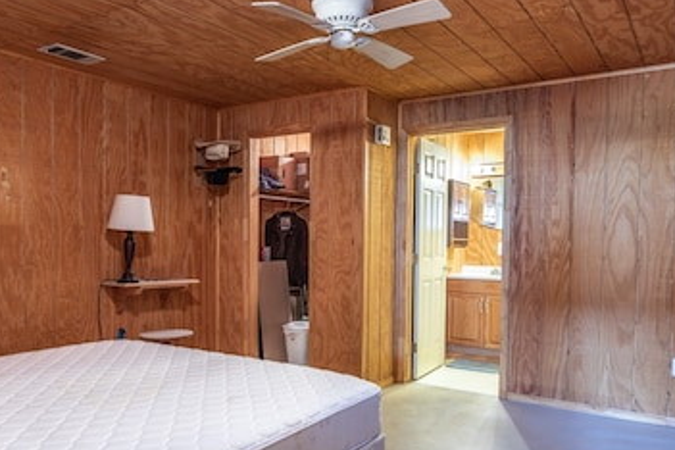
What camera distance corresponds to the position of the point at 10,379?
2.59 meters

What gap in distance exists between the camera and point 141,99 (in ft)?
14.6

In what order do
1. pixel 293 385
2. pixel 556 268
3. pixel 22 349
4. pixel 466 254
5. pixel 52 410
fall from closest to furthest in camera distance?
pixel 52 410 → pixel 293 385 → pixel 22 349 → pixel 556 268 → pixel 466 254

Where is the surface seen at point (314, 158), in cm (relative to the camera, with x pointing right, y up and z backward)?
(-20, 52, -460)

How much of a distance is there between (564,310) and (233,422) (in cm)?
298

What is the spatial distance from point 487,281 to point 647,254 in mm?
2311

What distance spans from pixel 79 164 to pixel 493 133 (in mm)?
4517

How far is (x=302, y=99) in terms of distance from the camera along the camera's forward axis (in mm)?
4665

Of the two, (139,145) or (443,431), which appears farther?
(139,145)

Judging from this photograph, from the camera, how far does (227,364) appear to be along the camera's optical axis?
3.10 m

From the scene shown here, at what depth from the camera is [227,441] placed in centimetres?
193

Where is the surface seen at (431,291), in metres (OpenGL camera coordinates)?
(0.84, -0.62, -5.23)

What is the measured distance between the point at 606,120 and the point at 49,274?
401cm

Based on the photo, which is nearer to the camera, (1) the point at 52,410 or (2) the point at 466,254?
(1) the point at 52,410

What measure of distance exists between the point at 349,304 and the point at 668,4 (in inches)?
106

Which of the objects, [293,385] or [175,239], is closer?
[293,385]

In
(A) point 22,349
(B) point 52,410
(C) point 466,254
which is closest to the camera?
(B) point 52,410

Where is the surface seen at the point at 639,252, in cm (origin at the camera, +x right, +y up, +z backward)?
(205, -21, -405)

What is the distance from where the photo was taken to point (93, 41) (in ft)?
10.9

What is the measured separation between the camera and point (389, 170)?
4779mm

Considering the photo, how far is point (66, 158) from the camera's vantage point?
388 cm

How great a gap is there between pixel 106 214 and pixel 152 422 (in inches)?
96.0

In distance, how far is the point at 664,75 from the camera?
4013 mm
